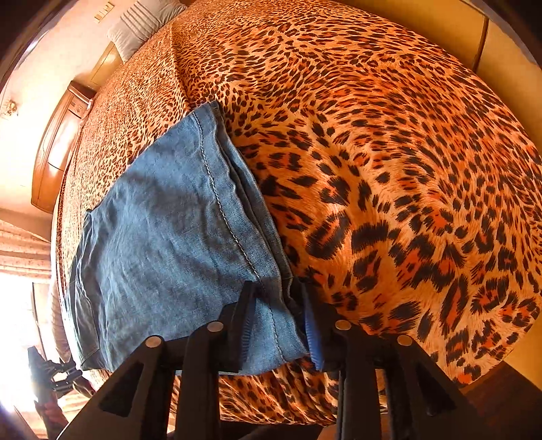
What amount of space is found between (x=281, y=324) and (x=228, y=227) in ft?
0.231

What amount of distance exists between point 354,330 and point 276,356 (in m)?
0.064

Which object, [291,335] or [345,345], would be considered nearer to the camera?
[345,345]

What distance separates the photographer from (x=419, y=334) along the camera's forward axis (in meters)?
0.089

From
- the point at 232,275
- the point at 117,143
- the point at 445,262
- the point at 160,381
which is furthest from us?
the point at 117,143

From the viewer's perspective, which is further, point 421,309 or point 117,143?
point 117,143

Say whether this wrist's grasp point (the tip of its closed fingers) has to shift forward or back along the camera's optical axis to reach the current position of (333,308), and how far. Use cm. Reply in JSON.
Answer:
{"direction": "back", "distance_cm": 3.9}

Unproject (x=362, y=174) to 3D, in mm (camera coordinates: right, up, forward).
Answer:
(54, 36, 120)

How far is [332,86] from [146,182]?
0.198 metres

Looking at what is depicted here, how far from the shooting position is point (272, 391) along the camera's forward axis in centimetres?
12.1

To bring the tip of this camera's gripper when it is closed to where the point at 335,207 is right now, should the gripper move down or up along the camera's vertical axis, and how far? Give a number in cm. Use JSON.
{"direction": "up", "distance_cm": 5.1}

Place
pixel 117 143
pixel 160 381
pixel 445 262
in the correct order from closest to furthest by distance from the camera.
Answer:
1. pixel 160 381
2. pixel 445 262
3. pixel 117 143

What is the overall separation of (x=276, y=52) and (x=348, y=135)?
0.155m

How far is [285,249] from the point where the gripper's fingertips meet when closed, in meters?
0.025

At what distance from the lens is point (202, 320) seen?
0.132 m

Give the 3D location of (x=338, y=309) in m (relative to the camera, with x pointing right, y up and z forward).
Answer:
(0.037, -0.047, 0.113)

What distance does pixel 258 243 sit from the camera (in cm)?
12.7

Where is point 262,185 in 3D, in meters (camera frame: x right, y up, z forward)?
(-0.010, 0.032, 0.147)

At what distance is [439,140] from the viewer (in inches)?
3.89

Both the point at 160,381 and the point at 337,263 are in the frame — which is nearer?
the point at 160,381

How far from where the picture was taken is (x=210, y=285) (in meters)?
0.133

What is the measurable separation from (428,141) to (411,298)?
0.102 m

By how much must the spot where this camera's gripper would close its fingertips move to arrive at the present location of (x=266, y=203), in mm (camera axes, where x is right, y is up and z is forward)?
(-8, 54, 7)

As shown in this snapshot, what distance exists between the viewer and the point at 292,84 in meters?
0.157

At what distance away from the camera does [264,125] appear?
15.7cm

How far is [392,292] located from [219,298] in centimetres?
10.8

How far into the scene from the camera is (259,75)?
0.570ft
